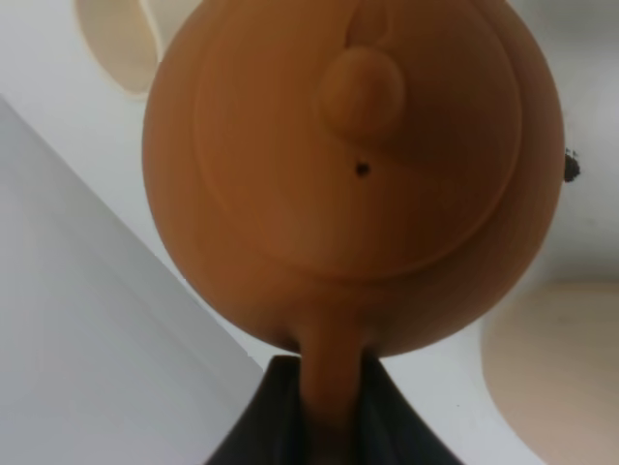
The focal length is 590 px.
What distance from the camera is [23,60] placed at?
1.268 feet

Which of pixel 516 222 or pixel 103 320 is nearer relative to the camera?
pixel 516 222

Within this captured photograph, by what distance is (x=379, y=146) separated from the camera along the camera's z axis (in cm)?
8.9

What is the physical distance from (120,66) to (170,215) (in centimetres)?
19.0

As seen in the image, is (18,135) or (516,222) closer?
(516,222)

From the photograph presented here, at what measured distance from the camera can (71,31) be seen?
332 millimetres

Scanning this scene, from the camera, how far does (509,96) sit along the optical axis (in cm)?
9.6

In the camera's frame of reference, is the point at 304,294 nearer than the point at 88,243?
Yes

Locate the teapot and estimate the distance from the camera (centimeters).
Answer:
(358, 174), 8.9 centimeters

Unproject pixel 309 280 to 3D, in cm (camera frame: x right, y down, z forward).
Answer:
(0.0, 0.8, 9.0)

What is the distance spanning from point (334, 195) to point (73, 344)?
38.2cm

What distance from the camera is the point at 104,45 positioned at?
270mm

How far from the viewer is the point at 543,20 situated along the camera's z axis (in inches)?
6.85

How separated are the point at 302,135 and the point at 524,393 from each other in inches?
8.28

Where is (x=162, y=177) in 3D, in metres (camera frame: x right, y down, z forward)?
(-0.025, -0.009, 0.101)

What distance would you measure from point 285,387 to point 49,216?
40.9 cm

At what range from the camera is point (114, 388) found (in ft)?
1.360

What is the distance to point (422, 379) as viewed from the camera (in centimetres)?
30.8
